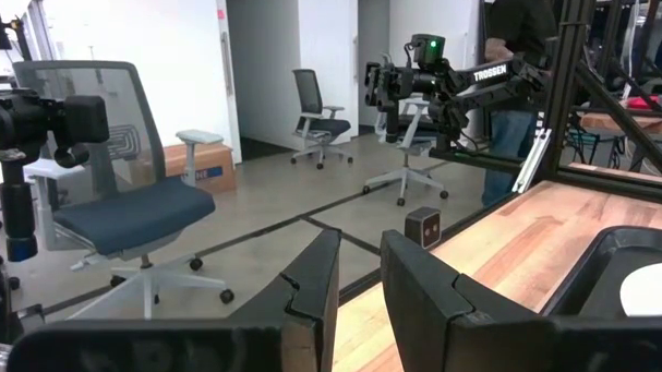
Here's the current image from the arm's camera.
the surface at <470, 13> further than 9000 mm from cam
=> Nope
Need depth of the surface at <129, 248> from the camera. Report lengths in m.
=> 1.19 m
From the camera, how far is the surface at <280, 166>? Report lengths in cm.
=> 385 cm
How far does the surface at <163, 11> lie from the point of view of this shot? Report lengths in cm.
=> 322 cm
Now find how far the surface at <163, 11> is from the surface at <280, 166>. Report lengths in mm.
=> 1807 mm
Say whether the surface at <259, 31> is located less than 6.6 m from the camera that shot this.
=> Yep
